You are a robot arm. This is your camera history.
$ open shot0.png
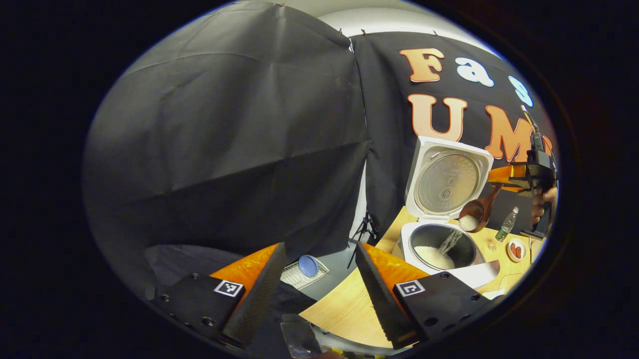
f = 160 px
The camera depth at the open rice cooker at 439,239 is 14 in.
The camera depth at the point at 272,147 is 18 in.
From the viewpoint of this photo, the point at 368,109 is 36 in away.
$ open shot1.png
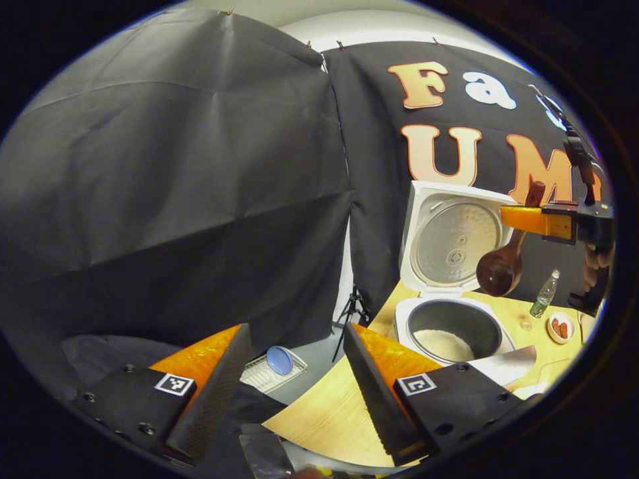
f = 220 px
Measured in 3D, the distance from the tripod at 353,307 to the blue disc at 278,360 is 24 in.
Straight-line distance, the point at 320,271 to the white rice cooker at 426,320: 26 in.
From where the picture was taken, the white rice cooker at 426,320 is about 16 in away.
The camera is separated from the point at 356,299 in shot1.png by 51 in.
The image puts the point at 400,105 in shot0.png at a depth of 31 in.
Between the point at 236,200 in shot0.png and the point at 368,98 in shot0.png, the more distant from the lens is the point at 368,98 in shot0.png.
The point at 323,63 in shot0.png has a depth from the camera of 22 in.
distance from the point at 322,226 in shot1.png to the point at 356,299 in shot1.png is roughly 26 in
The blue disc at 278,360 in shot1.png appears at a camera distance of 43 in.
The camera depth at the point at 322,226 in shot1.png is 36 in.
